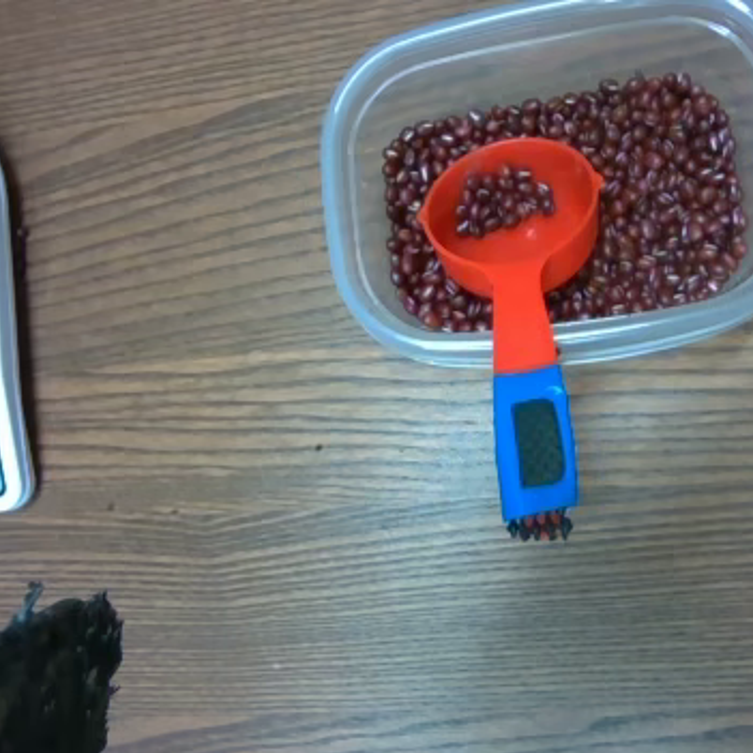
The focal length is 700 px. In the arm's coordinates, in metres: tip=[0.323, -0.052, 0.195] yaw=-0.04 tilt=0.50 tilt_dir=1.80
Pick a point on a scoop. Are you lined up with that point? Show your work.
Scoop: pixel (541, 260)
Going straight down, the gripper lands at: (515, 525)
Error right in the picture ~ 0.007 m
Error up in the picture ~ 0.083 m
Picture right, in the arm's axes = (cos(yaw), sin(yaw)) = (cos(-0.04), sin(-0.04)) = (0.999, -0.040)
Picture up, in the arm's axes = (-sin(yaw), cos(yaw)) = (0.040, 0.999)
Move = error right * picture right + error up * picture up = 0.007 * (0.999, -0.040) + 0.083 * (0.040, 0.999) = (0.010, 0.083) m
Goal = tip + move = (0.323, -0.052) + (0.010, 0.083) = (0.333, 0.031) m
Distance to move = sqrt(0.010**2 + 0.083**2) = 0.084 m
Lined up (within 0.02 m)? 0.084 >= 0.02, so no
